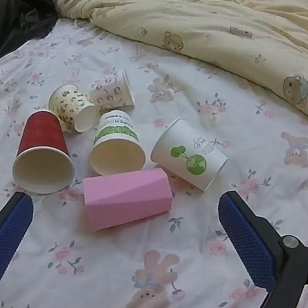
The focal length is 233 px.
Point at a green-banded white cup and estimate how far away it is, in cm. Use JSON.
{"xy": [118, 145], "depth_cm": 28.8}
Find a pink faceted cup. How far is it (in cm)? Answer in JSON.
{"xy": [127, 198], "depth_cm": 25.3}
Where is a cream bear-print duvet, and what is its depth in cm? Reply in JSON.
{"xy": [267, 21], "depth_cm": 43.9}
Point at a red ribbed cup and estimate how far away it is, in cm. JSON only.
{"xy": [42, 153], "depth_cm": 28.7}
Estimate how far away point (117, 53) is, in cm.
57.4
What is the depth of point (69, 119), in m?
0.377
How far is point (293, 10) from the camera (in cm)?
44.2
